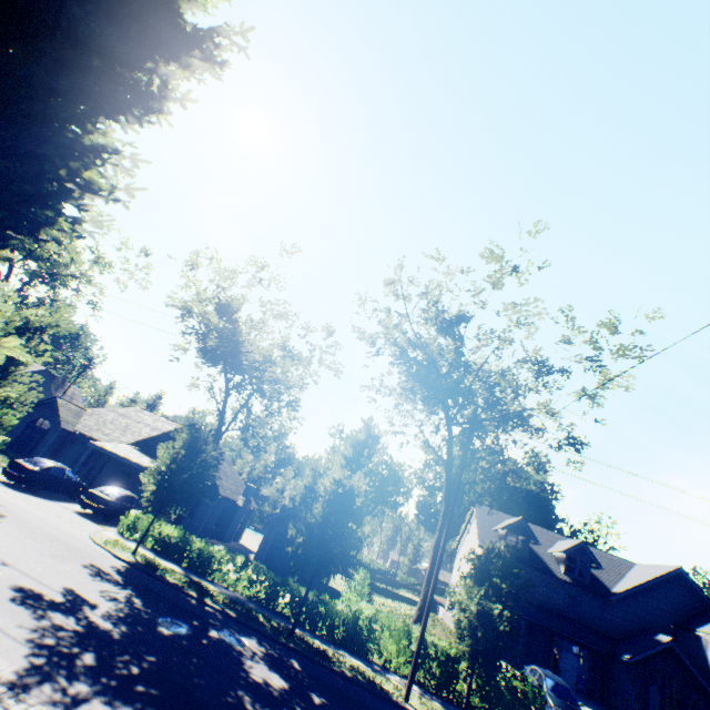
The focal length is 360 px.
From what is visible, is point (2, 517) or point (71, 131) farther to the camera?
point (2, 517)

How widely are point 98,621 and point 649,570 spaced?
132ft

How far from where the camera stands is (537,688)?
49.9 ft

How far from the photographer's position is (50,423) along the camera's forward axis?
1238 inches

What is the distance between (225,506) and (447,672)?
2155cm

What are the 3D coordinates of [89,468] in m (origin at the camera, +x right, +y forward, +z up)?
(-22.83, 30.50, -9.77)

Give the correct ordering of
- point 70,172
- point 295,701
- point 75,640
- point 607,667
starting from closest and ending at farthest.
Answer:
point 70,172
point 75,640
point 295,701
point 607,667

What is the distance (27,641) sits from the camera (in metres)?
7.38

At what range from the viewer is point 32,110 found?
5414mm

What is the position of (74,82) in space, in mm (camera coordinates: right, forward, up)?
(-4667, 5914, 4537)

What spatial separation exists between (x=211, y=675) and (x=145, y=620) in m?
2.90

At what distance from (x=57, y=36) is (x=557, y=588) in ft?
131

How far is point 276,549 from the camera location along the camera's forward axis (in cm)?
2702

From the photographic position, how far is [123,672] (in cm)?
775

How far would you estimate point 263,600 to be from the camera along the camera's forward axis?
17.8m

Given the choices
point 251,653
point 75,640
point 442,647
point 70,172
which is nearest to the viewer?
point 70,172

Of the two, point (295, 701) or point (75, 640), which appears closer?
point (75, 640)

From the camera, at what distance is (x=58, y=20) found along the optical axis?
19.2 ft

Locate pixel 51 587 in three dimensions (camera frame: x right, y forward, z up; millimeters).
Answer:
(-8627, 10094, -6608)

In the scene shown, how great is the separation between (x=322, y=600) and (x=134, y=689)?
11123 mm

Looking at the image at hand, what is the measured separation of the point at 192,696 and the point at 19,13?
43.7 feet

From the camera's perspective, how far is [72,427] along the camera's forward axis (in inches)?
1253

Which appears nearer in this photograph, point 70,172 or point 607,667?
point 70,172
